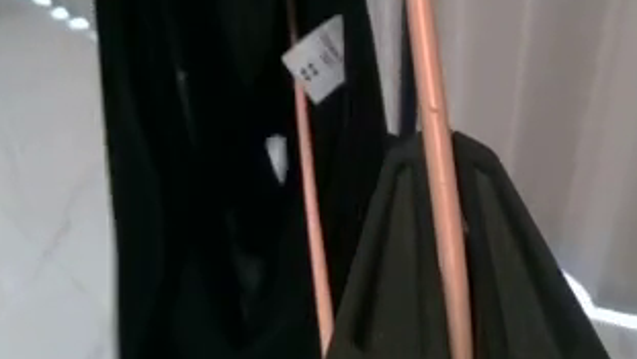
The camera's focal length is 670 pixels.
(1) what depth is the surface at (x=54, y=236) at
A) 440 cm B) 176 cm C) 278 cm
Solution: B
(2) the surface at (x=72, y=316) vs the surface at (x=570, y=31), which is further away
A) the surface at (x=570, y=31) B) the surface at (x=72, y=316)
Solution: B
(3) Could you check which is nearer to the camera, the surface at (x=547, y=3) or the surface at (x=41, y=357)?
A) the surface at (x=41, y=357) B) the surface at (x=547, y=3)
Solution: B
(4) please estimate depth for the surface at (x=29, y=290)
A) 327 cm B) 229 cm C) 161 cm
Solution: C
